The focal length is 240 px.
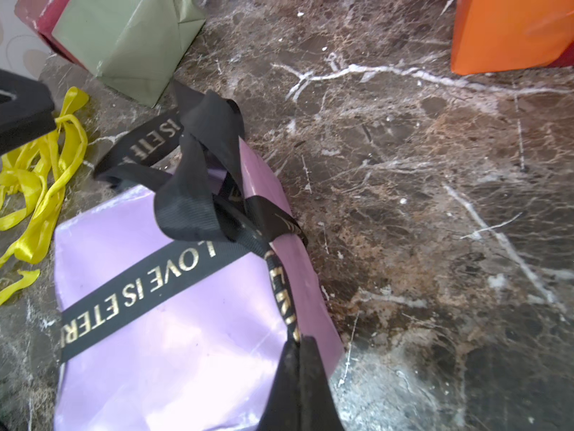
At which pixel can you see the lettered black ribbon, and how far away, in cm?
(150,276), 14.0 cm

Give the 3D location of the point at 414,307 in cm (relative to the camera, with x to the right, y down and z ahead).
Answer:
(8.1, 5.4, 14.9)

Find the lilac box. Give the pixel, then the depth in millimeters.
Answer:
(166, 335), 129 millimeters

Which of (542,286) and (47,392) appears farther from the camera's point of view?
(47,392)

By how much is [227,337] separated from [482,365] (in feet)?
0.461

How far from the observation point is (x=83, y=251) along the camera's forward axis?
6.27 inches

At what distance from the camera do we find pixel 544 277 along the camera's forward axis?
12.6 centimetres

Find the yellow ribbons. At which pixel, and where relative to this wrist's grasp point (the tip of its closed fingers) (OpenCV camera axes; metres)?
(24, 179), offset (-0.376, -0.098, 0.265)

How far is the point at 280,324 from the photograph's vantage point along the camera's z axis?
4.22 inches

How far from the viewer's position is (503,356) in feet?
0.416

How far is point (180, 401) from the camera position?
4.66 inches

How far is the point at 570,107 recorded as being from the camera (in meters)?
0.137

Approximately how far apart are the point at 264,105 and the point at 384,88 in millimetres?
113

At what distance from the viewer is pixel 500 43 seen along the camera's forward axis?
0.135 metres

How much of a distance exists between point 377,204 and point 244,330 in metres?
0.119

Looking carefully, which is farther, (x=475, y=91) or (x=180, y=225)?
(x=475, y=91)

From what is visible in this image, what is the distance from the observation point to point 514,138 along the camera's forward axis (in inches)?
5.73

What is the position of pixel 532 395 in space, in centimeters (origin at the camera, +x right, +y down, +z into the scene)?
(12.8, 8.7, 11.9)

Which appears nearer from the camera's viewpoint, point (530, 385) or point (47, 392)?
point (530, 385)

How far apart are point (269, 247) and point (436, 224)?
0.381ft
